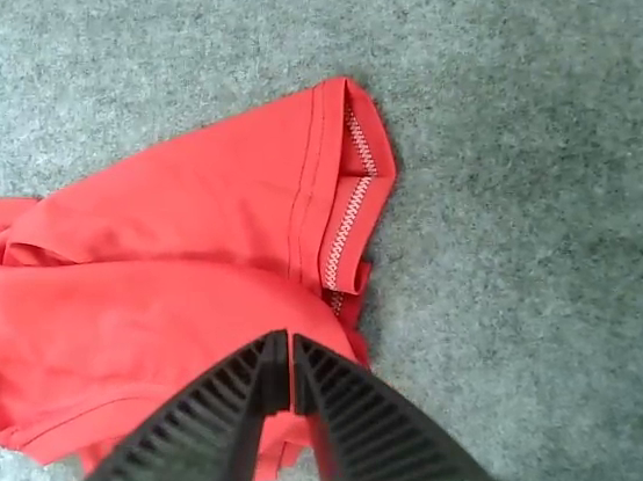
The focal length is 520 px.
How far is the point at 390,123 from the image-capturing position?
0.26 metres

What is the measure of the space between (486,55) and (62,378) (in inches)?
10.34

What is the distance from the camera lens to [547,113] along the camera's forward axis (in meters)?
0.25

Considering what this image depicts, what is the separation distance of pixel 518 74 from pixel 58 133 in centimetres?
23.5

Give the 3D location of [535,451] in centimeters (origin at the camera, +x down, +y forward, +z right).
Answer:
(10.1, 25.0, 10.3)

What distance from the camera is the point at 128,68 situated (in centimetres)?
27.5

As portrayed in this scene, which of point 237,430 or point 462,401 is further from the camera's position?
point 462,401

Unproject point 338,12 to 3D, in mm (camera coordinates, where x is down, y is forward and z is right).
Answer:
(-111, 260, 8)

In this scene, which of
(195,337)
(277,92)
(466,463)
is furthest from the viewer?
(277,92)

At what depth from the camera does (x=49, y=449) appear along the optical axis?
0.26 meters

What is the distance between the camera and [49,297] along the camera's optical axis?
250 mm

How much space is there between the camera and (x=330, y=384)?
11.5 centimetres

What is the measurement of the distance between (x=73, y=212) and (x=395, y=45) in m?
0.18

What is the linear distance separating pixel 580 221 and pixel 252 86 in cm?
17.1

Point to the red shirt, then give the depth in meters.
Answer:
(159, 278), 0.242 meters

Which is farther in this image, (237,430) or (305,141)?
(305,141)

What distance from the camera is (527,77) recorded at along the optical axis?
9.78 inches

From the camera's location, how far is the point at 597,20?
24.4 cm
